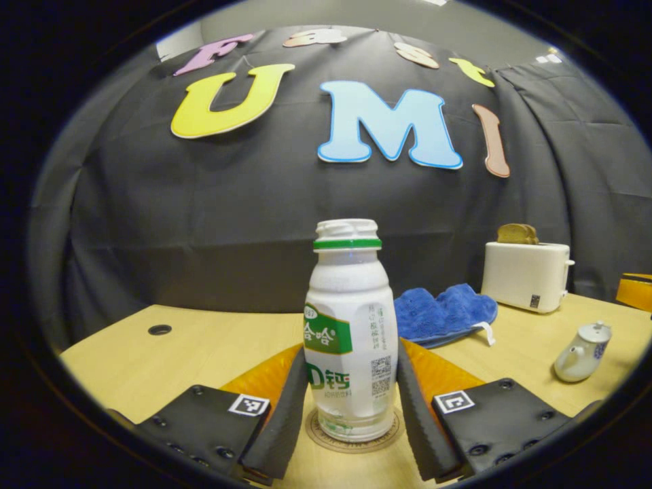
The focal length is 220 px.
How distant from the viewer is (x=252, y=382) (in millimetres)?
85

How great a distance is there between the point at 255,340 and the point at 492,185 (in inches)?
30.94

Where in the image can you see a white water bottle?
(350, 339)

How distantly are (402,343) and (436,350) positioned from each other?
9.32 inches

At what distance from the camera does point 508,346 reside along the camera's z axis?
225 millimetres

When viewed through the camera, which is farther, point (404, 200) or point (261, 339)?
point (404, 200)

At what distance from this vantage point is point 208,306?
47.6cm

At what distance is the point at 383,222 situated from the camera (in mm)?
468

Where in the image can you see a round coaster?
[319,441]

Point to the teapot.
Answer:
(581,356)

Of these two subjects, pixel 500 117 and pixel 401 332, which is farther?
pixel 500 117

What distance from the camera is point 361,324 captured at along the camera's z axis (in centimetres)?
10.2

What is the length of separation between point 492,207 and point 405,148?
0.345 m

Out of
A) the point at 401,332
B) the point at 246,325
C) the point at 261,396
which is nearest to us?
the point at 261,396

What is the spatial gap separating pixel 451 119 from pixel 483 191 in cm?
27.5

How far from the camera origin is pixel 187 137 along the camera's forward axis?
41.6 cm

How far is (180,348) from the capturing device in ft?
0.965

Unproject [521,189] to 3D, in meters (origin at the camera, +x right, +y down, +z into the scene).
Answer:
(0.713, -0.241, 0.533)

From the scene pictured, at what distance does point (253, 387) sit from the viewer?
8.1 cm

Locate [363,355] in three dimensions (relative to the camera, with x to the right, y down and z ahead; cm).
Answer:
(1.8, 6.7, 10.0)
